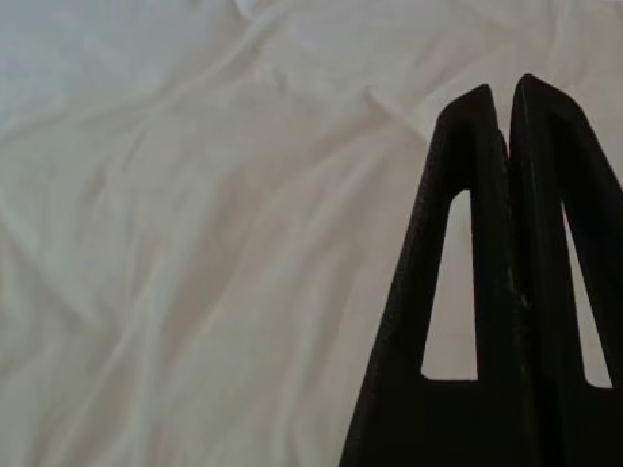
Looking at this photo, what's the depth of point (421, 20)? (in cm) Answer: Estimated at 59.6cm.
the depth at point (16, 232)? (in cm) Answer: Point (16, 232) sits about 50.4cm away.
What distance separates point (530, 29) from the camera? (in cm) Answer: Estimated at 57.7cm.
